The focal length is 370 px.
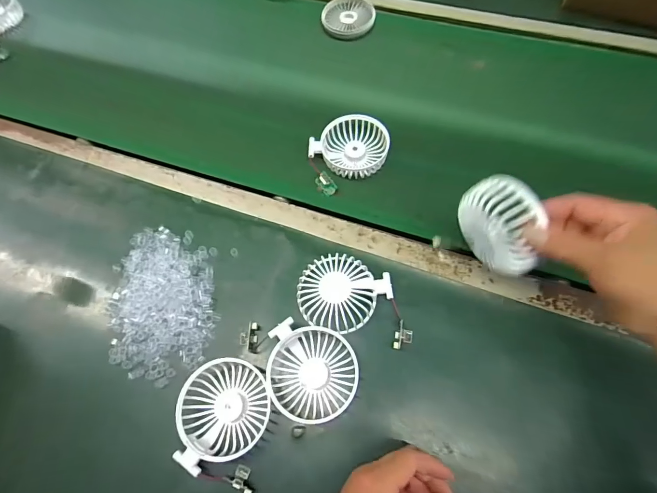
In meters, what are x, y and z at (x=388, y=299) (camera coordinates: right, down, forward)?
(0.068, 0.059, 0.412)

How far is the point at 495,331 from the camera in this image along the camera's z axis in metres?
0.394

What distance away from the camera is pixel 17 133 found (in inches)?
22.16

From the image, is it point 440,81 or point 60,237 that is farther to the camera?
point 440,81

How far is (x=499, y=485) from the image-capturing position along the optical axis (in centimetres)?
34.9

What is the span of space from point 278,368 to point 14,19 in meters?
0.812

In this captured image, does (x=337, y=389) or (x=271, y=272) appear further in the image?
(x=271, y=272)

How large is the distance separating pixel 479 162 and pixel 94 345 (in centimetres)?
66.1

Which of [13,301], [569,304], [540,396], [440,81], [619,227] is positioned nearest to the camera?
[619,227]

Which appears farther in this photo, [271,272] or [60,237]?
[60,237]

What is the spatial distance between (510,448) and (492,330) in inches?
4.45

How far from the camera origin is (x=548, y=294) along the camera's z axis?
0.414 metres

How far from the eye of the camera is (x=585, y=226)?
292 mm

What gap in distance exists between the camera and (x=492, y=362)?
39.0 centimetres

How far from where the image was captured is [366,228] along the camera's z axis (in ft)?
1.518

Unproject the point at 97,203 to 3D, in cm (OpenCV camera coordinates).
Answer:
(-31.1, -5.8, 50.1)

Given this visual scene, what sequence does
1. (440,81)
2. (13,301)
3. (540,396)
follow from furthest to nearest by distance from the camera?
(440,81)
(13,301)
(540,396)

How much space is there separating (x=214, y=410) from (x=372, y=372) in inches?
6.59

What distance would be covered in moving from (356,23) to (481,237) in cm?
47.4

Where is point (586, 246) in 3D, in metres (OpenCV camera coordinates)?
(0.202, 0.000, 0.285)

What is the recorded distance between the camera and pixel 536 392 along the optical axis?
37.1 centimetres

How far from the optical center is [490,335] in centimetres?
39.6

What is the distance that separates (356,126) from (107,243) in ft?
1.191
